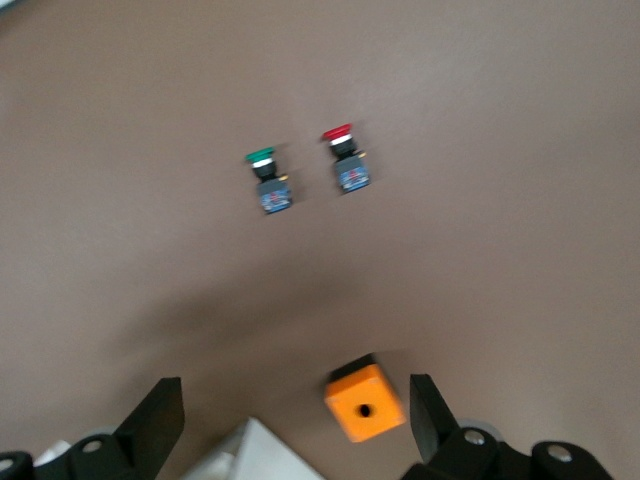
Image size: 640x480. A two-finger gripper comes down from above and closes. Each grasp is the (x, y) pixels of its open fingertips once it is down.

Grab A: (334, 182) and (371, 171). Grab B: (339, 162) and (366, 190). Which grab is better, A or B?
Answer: A

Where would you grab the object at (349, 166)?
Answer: [[326, 165], [370, 150]]

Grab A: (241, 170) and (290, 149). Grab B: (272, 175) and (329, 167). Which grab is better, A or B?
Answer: A

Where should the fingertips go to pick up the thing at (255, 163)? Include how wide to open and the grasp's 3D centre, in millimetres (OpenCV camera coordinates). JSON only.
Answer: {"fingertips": [[252, 185], [295, 172]], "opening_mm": 59, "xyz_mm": [-62, -81, 499]}

